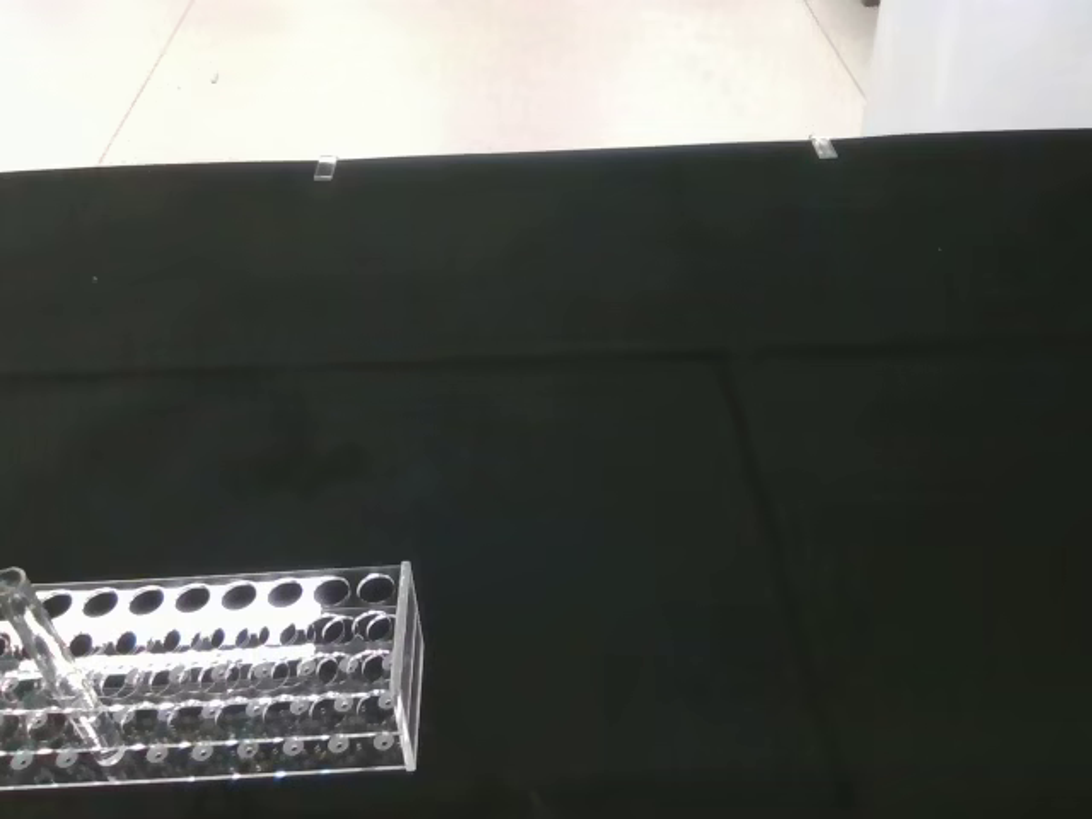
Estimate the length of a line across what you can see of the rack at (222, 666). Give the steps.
Physical span ≈ 10.4 cm
Edges: (209, 578), (212, 781)
Span in pixels = √((212 − 209)² + (781 − 578)²) = 203 px
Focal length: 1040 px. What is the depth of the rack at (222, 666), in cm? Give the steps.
Distance from the camera = focal length × physical span ÷ span in pixels = 1040 × 10.4 ÷ 203 = 53.3 cm
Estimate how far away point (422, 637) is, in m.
0.60
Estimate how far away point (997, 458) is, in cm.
71.7
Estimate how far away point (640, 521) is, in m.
0.68
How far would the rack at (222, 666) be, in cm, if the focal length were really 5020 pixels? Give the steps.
Distance from the camera = focal length × physical span ÷ span in pixels = 5020 × 10.4 ÷ 203 = 257.2 cm
